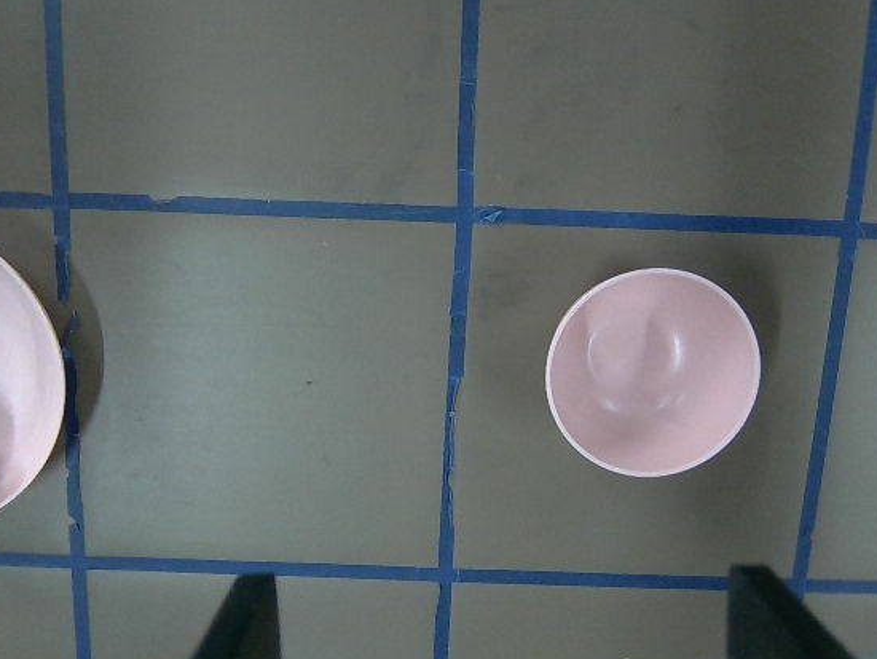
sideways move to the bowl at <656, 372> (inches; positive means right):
4.7
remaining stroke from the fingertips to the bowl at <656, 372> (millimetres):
306
